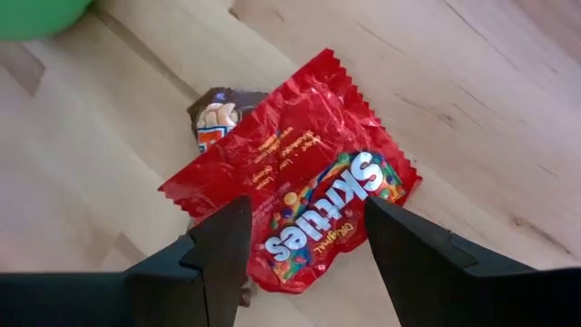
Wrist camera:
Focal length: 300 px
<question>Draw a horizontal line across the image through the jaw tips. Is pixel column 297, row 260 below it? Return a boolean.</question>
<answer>True.</answer>
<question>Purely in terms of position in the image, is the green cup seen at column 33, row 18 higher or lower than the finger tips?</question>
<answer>Higher.</answer>
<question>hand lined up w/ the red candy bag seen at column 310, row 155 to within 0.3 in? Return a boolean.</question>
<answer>False</answer>
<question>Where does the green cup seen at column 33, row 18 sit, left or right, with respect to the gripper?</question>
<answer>Left.</answer>
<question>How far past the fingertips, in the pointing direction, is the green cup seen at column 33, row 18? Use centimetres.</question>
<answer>4.9 cm.</answer>
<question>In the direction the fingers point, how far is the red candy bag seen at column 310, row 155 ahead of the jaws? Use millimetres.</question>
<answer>12 mm.</answer>
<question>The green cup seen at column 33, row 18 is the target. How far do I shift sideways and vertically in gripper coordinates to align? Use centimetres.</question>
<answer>12.5 cm left, then 6.9 cm up.</answer>
